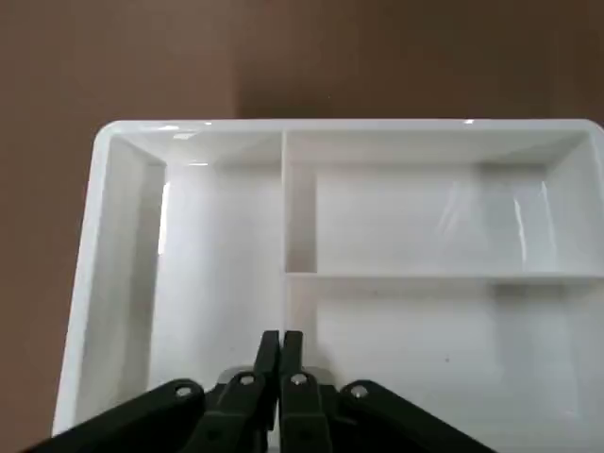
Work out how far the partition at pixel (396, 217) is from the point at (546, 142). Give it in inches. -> Around 3.1 in.
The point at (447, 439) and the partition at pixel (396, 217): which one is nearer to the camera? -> The point at (447, 439).
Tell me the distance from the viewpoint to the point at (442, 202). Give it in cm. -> Around 19.4 cm.
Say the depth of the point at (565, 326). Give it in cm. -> Around 18.2 cm.
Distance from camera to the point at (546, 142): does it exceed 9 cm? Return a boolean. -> True
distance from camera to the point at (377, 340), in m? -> Around 0.187 m.
